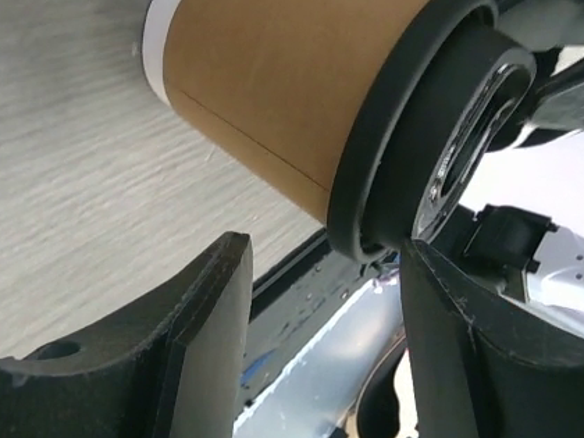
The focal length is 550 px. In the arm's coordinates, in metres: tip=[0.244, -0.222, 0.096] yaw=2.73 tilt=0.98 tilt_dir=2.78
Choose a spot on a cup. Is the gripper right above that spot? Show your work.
Cup: at (273, 79)
Going straight down, the gripper lands at: (111, 126)
Gap right in the image ≈ 0.016 m
Gap up in the image ≈ 0.033 m
Image right, in the arm's axes = (cos(yaw), sin(yaw)) = (cos(2.73), sin(2.73)) = (-0.916, 0.400)
Image up, in the arm's axes = (-sin(yaw), cos(yaw)) = (-0.400, -0.916)
Move = gap right · image right + gap up · image up = 0.016 · (-0.916, 0.400) + 0.033 · (-0.400, -0.916) = (-0.028, -0.024) m
New position = tip + move = (0.244, -0.222) + (-0.028, -0.024) = (0.216, -0.246) m
Length of the move = √((-0.028)² + (-0.024)²) = 0.037 m
Lined up (within 0.02 m)? 0.037 ≥ 0.02, so no
